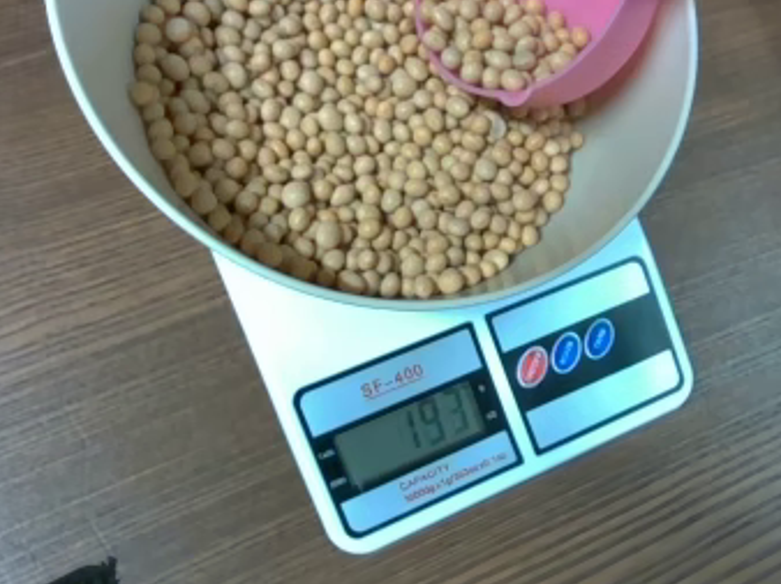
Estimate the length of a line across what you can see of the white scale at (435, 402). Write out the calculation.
Actual span ≈ 14.9 cm
Opposite edges: (278, 411), (651, 262)
Apparent span = √((651 - 278)² + (411 - 262)²) = 402 px
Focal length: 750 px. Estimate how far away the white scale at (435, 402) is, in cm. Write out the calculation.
Depth = focal length · actual span / apparent span = 750 · 14.9 / 402 = 27.8 cm
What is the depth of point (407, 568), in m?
0.28
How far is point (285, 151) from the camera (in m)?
0.22
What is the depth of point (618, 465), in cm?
30.0
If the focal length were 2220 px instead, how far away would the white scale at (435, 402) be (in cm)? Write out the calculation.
Depth = focal length · actual span / apparent span = 2220 · 14.9 / 402 = 82.3 cm
